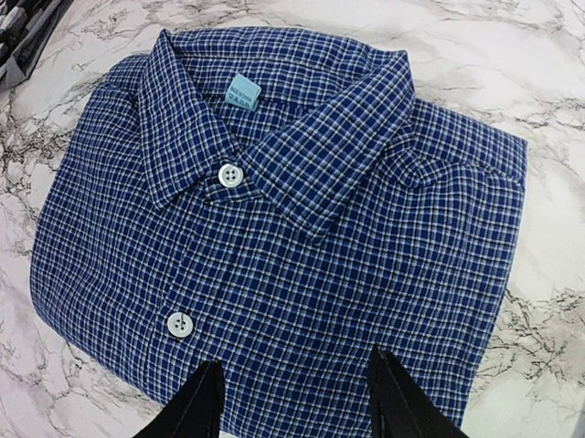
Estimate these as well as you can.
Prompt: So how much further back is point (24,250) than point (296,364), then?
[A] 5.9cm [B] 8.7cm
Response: B

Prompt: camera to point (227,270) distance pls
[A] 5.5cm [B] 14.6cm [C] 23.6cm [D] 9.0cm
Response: B

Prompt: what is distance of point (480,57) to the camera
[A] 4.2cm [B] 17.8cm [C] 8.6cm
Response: B

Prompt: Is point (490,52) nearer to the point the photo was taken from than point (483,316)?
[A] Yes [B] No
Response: B

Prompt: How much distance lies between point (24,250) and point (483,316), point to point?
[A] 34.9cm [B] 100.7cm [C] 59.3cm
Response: A

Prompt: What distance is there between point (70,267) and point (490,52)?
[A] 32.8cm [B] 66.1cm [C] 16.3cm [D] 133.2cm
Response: A

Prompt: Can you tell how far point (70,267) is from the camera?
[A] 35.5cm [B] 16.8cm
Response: B

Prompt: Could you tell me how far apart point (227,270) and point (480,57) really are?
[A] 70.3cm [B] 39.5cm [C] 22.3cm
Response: C

